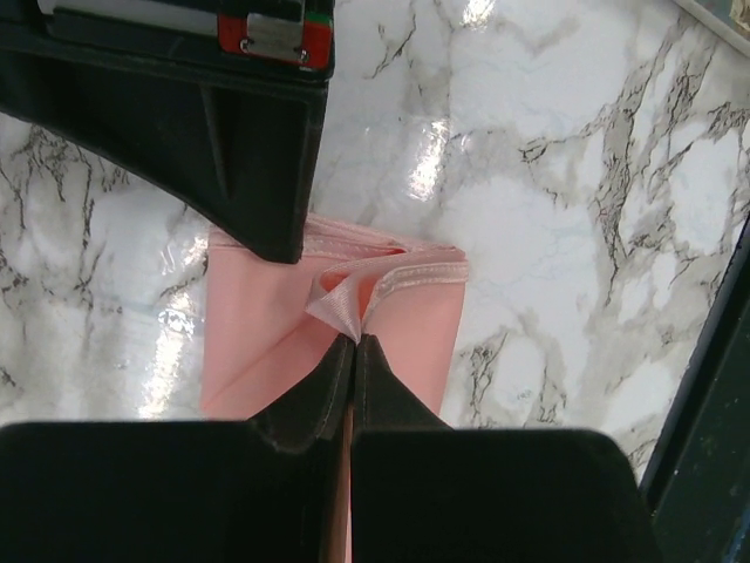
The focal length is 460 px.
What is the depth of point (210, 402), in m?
0.174
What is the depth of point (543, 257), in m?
0.202
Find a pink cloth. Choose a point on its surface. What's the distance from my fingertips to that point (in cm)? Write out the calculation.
Where the fingertips would meet: at (358, 345), depth: about 14.9 cm
Pink cloth: at (360, 280), depth: about 14.0 cm
Ahead = object depth - fingertip depth = 14.0 - 14.9 = -0.9 cm
Right of the fingertips: about 0.1 cm
Down from the fingertips: about -2.1 cm
Distance = sqrt(ahead^2 + right^2 + down^2) = sqrt((-0.9)^2 + 0.1^2 + (-2.1)^2) = 2.3 cm
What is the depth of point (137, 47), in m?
0.081
